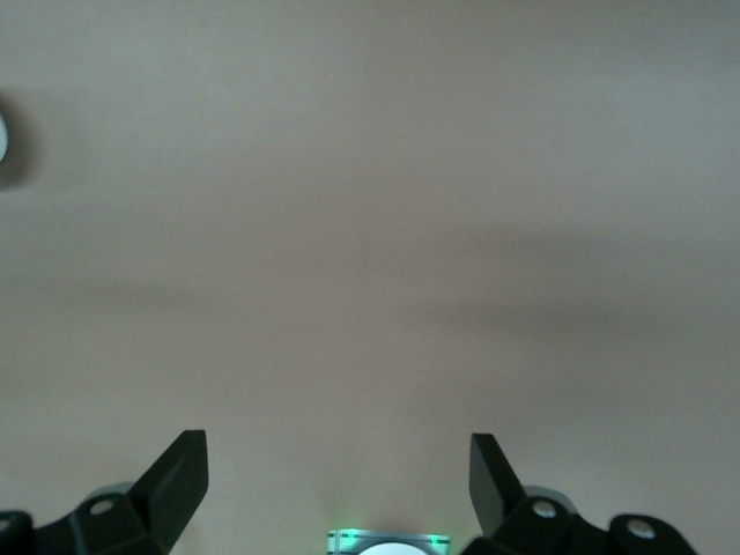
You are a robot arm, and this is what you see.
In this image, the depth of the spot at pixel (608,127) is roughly 527 millimeters.
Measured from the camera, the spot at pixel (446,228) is 565 millimeters away.
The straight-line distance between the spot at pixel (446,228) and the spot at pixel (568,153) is 170 millimeters.
